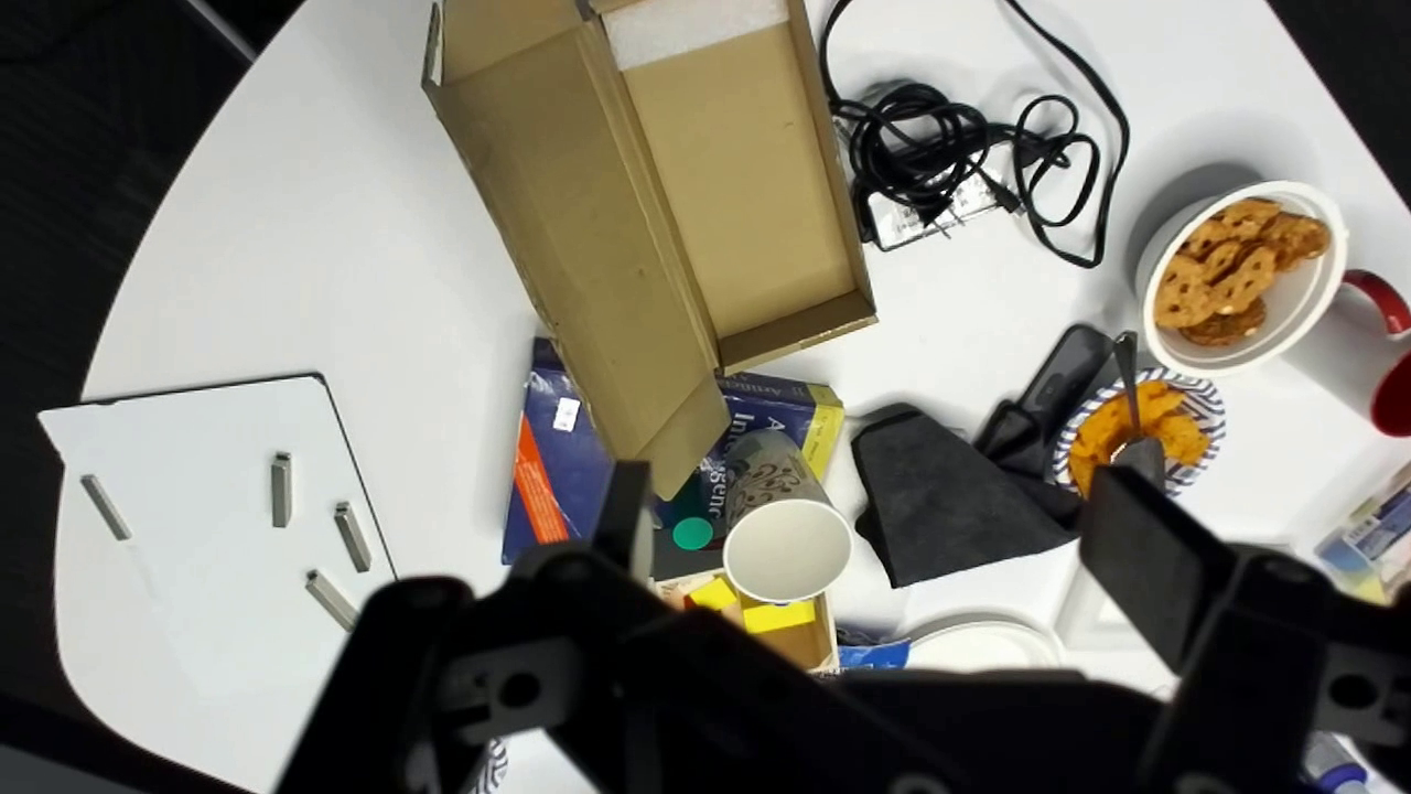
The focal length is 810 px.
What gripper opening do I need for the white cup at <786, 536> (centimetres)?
7.7 centimetres
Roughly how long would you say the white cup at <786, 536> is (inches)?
4.7 inches
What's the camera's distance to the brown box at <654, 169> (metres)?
0.548 metres
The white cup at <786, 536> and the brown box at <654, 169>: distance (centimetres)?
26.3 centimetres
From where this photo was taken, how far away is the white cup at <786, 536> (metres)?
0.538 metres
